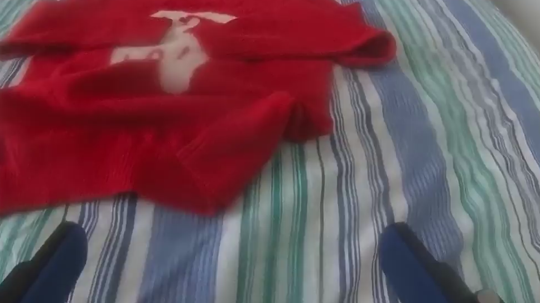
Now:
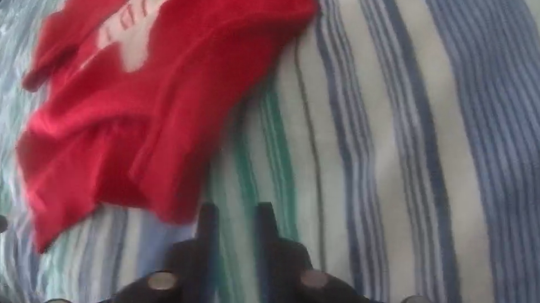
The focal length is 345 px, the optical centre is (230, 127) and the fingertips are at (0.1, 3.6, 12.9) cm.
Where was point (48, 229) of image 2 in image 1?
[20, 197]
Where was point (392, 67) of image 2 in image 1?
[377, 198]
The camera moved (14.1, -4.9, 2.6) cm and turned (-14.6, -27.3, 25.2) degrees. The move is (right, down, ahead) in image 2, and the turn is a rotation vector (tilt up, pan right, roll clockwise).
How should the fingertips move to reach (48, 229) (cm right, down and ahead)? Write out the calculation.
In image 1: (20, 197)
Lens distortion: large, but it mostly cancels out here
Without the rotation = (20, 197) rotated by (14.6, 27.3, -25.2) degrees = (228, 143)
Disparity in x = 228 − 48 = 180 px
Pixels from centre = 228 − 230 = -2 px
Depth = (focal length × move right − pixels from centre × move ahead) / disparity = (345 × 14.1 − (-2) × 2.6) / 180 = (4864.5 − (-5.2)) / 180 = 4869.7 / 180 = 27.1 cm
Right of the camera ≈ -16.5 cm
Down from the camera ≈ 9.2 cm
From the fingertips = (right, down, depth) − fingertips = (-16.5, 9.2, 27.1) − (0.1, 3.6, 12.9) = (-16.6, 5.6, 14.2) cm
Between the fingers? no
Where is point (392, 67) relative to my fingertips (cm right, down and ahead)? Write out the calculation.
In image 1: (377, 198)
Lens distortion: large, but it mostly cancels out here
Without the rotation = (377, 198) rotated by (14.6, 27.3, -25.2) degrees = (648, -27)
Disparity in x = 648 − 392 = 256 px
Pixels from centre = 648 − 230 = 418 px
Depth = (focal length × move right − pixels from centre × move ahead) / disparity = (345 × 14.1 − 418 × 2.6) / 256 = (4864.5 − 1086.8) / 256 = 3777.7 / 256 = 14.8 cm
Right of the camera ≈ 7.7 cm
Down from the camera ≈ -2.8 cm
From the fingertips = (right, down, depth) − fingertips = (7.7, -2.8, 14.8) − (0.1, 3.6, 12.9) = (7.6, -6.4, 1.9) cm
Between the fingers? no
